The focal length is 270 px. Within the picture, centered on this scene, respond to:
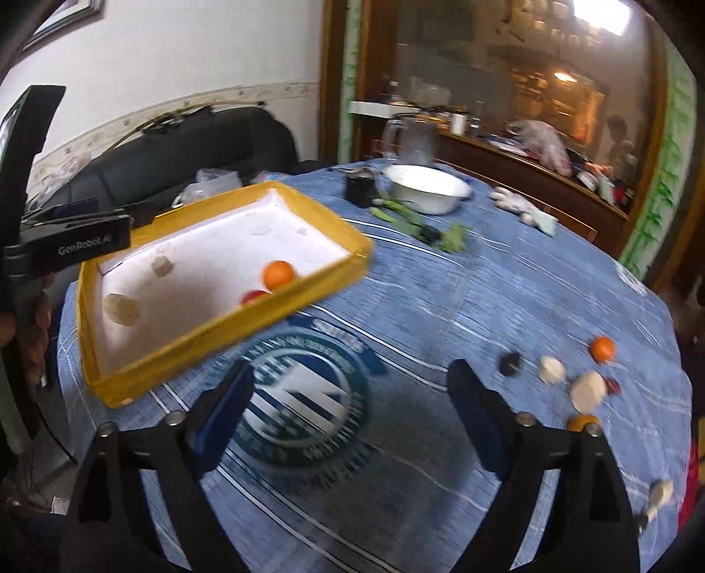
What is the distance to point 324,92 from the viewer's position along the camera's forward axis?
1.12m

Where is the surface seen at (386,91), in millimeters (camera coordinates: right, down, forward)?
(184, -977, 1056)

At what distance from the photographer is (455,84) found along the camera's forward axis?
2.768 feet

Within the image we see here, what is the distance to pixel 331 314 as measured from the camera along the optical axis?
26.3 centimetres

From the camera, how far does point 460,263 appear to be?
0.33m

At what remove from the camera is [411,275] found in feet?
1.03

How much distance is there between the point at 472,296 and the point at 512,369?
94mm

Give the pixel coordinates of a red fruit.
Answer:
(252,296)

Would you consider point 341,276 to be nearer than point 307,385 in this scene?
No

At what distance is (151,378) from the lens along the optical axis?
0.561 feet

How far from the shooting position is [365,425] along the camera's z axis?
0.602ft

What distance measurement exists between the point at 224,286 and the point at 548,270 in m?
0.47

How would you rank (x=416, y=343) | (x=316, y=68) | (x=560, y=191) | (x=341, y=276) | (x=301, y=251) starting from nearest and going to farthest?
(x=416, y=343) < (x=341, y=276) < (x=301, y=251) < (x=560, y=191) < (x=316, y=68)

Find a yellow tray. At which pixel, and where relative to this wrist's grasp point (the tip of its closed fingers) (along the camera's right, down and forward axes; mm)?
(212,329), offset (-109, -6, 64)

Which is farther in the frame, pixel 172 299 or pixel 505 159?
pixel 505 159

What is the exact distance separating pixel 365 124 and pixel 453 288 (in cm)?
109.4

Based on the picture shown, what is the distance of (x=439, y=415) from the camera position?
7.45 inches

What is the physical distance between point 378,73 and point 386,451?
1394mm

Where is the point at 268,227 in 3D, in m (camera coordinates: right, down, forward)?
(-0.115, -0.091, 0.369)
